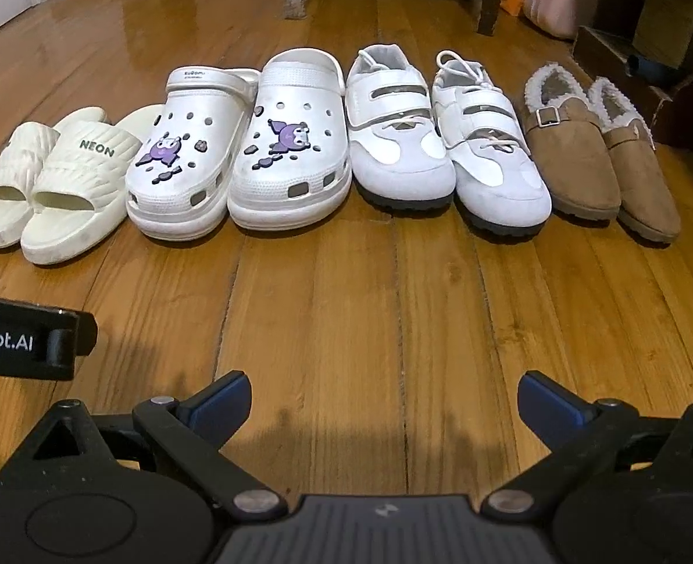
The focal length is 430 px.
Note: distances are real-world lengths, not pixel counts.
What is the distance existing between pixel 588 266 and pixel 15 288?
1.874 ft

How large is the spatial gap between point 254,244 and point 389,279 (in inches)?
4.91

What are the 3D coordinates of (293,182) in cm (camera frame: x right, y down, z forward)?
(-4.4, -8.1, 34.8)

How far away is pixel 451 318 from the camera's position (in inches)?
13.40

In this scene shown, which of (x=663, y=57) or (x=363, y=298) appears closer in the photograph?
(x=363, y=298)

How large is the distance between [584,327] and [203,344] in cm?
31.5

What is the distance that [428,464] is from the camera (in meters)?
0.265

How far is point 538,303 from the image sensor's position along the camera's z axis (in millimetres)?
352

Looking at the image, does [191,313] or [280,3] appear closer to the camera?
[191,313]

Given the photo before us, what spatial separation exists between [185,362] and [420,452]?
0.180 m

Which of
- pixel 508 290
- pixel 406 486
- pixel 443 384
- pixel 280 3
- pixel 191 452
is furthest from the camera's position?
pixel 280 3

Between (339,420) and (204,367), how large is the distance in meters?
0.106

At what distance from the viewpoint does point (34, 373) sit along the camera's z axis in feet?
0.309

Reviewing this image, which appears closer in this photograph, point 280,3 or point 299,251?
point 299,251

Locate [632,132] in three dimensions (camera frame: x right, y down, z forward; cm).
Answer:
(33.4, -17.6, 40.8)

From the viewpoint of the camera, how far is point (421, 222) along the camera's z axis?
0.411 meters

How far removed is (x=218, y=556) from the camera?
4.7 centimetres

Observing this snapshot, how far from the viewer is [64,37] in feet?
2.737

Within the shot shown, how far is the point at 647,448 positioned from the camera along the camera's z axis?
0.065 meters

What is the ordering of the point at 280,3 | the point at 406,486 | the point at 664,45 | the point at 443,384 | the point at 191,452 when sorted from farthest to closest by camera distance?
the point at 280,3 → the point at 664,45 → the point at 443,384 → the point at 406,486 → the point at 191,452

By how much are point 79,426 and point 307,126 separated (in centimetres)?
35.5

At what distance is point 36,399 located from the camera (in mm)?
275

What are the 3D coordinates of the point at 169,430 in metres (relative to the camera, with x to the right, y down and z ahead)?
(-0.034, 0.028, 0.073)
